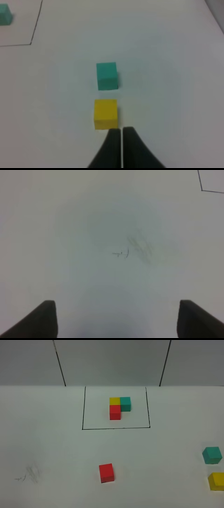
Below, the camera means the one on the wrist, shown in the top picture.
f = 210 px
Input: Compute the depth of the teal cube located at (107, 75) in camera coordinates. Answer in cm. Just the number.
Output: 41
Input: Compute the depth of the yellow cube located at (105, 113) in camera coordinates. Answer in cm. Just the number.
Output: 36
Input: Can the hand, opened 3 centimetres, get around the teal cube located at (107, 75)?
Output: no
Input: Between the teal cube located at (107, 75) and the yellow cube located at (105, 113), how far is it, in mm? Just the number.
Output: 84
